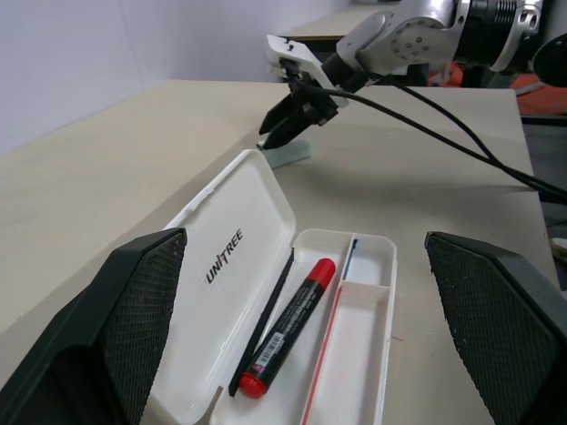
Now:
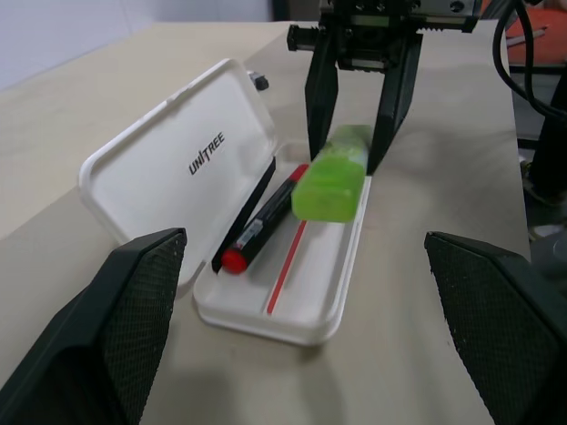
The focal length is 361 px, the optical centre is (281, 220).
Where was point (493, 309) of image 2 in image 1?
on the gripper
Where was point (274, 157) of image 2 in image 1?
[292, 249]
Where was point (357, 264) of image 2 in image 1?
[388, 390]
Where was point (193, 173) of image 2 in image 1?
[210, 281]
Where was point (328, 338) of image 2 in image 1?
out of view
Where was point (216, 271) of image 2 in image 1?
[232, 395]
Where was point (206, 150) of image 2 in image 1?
[224, 253]
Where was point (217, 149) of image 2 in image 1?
[235, 249]
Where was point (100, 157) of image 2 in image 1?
hidden
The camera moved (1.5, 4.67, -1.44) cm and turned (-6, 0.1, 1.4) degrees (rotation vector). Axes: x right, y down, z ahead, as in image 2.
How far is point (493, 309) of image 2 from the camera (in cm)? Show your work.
Match in image 1: it moves with the camera, so can't triangulate
Depth: about 7.1 cm
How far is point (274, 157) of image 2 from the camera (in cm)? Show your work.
Match in image 1: (292, 249)
Lens distortion: small
With the camera's turn undone = (292, 249) rotated by (6, -0.1, -1.4) degrees = (292, 211)
Parallax in y = 211 - 157 = 54 px
Pixels from centre = 211 - 220 = -9 px
Depth = (focal length * move down - pixels from centre * move ahead) / parallax = (361 * 4.67 - (-9) * (-1.44)) / 54 = (1685.87 - 12.96) / 54 = 1672.91 / 54 = 31.0 cm
